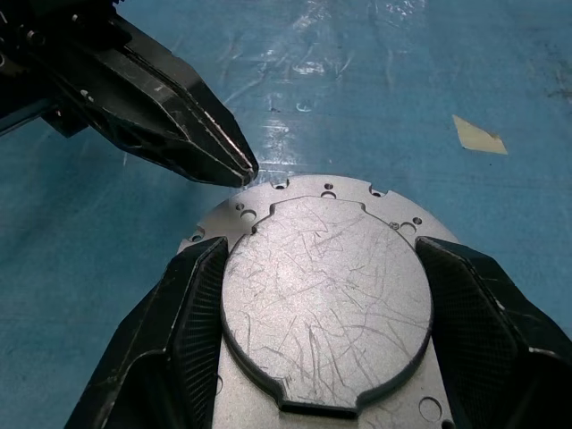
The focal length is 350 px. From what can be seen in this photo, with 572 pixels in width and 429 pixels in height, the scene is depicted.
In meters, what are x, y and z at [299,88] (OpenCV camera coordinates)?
(0.012, -0.080, 0.215)

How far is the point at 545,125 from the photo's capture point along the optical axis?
0.678 ft

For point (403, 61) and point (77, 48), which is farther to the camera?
point (403, 61)

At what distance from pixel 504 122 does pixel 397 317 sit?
7.24 inches

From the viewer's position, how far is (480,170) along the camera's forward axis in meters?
0.183

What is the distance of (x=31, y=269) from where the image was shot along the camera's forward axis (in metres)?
0.140

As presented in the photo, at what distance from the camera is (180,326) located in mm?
64

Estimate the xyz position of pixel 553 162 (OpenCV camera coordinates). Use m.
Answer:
(0.150, -0.030, 0.189)

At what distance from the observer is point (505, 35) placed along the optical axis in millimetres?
264

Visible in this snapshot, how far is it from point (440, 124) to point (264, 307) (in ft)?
0.563

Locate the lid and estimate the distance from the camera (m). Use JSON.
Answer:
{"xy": [323, 290], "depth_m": 0.084}

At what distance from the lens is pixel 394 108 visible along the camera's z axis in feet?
0.681

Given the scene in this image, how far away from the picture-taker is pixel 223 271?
0.088m

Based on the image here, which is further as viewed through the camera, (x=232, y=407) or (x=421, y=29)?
(x=421, y=29)

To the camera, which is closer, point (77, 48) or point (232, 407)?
point (232, 407)

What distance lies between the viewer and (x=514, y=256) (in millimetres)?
154

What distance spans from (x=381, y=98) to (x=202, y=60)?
117 millimetres

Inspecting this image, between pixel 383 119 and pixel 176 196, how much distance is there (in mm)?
124
